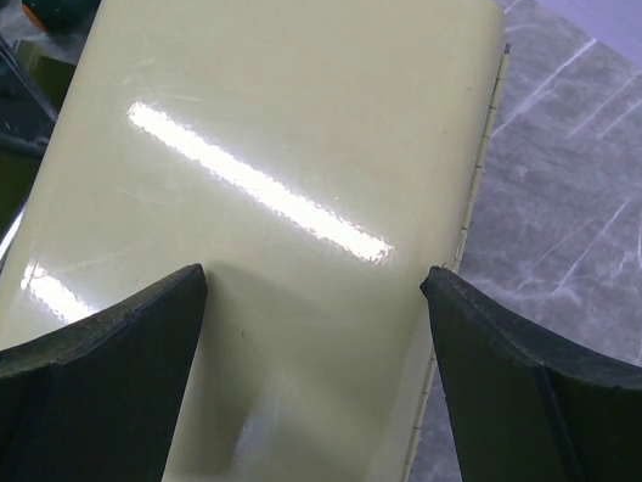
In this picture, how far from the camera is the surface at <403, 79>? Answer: 15.5 centimetres.
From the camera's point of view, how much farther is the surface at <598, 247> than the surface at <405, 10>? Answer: 20.6 centimetres.
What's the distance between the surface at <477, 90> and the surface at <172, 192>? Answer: 10.6 centimetres.
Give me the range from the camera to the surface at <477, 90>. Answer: 15.5 centimetres.
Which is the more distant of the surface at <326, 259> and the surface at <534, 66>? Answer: The surface at <534, 66>.
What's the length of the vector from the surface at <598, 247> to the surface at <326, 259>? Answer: 30.1 centimetres.
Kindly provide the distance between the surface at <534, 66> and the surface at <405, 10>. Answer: 26.4 centimetres.
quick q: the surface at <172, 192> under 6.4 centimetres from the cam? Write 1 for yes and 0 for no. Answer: 0
